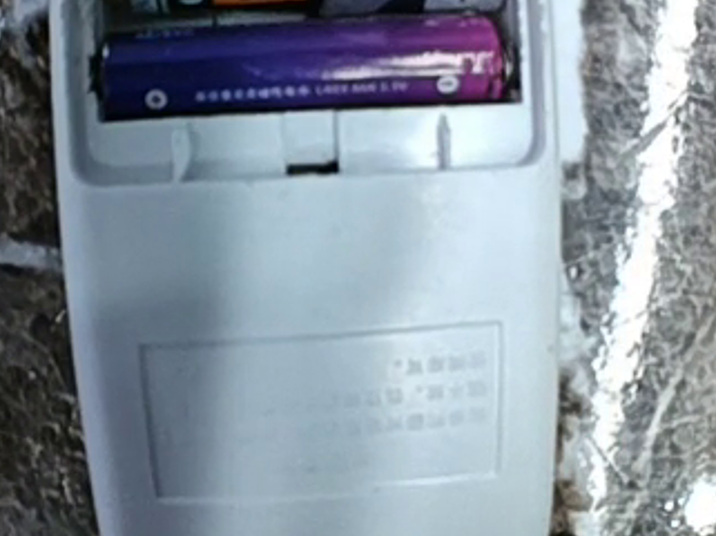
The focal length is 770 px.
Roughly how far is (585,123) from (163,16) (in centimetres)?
5.2

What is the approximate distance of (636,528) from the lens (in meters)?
0.103

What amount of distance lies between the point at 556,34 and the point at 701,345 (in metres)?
0.046

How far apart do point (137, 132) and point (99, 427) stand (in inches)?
1.27

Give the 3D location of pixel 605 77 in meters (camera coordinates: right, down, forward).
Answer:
(0.031, -0.023, 0.091)

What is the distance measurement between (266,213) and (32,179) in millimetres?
40

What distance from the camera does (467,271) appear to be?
80 mm

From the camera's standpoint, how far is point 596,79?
0.091 metres

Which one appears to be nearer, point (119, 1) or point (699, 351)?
point (119, 1)

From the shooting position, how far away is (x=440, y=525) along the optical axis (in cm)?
8.4

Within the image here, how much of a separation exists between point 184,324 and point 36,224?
0.113ft

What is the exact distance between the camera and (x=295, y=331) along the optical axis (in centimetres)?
7.9

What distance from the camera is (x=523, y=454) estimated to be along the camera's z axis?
8.4 cm

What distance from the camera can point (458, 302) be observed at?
8.0 centimetres

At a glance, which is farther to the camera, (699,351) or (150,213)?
(699,351)

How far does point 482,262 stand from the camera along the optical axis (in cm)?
8.0

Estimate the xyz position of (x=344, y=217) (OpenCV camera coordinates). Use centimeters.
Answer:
(-0.1, -0.5, 7.8)

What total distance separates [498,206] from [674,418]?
45 mm

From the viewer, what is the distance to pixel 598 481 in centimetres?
10.1

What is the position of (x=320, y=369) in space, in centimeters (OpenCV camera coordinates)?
(-0.4, 1.1, 7.9)
